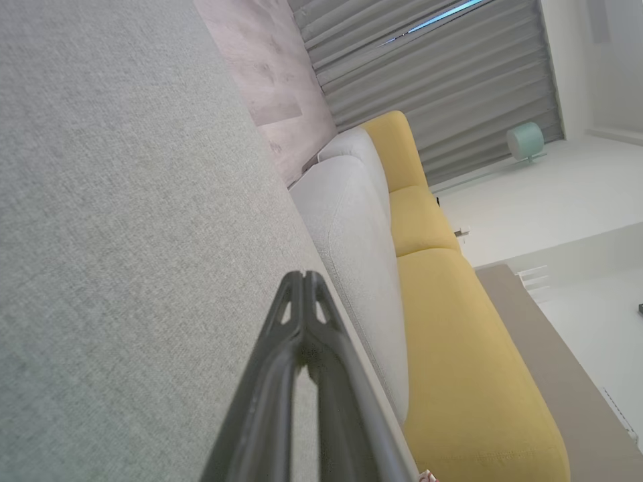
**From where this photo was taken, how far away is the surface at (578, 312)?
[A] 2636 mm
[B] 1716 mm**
B

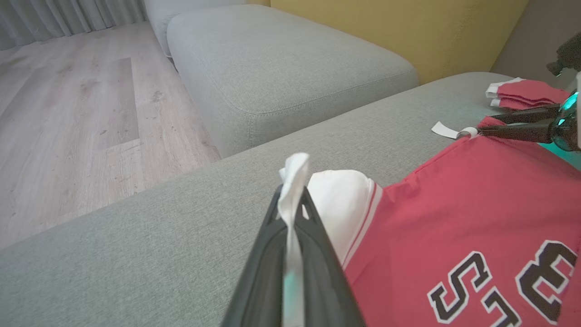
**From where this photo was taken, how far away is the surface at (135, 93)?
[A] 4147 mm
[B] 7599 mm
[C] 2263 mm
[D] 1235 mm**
D

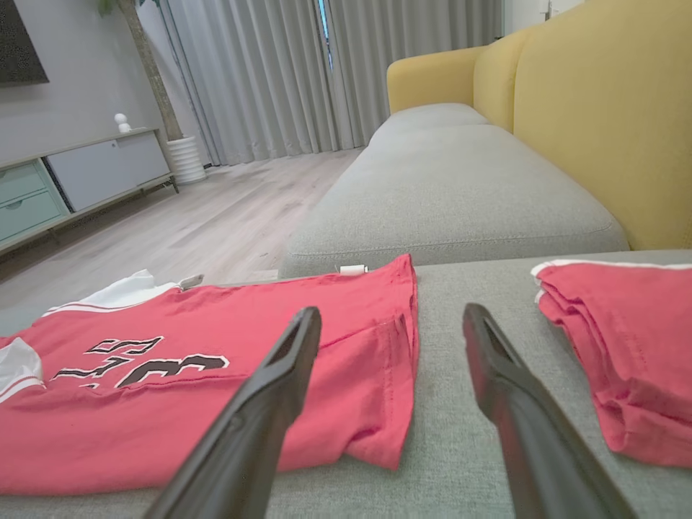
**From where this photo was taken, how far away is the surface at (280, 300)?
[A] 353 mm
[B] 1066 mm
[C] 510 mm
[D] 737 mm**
A

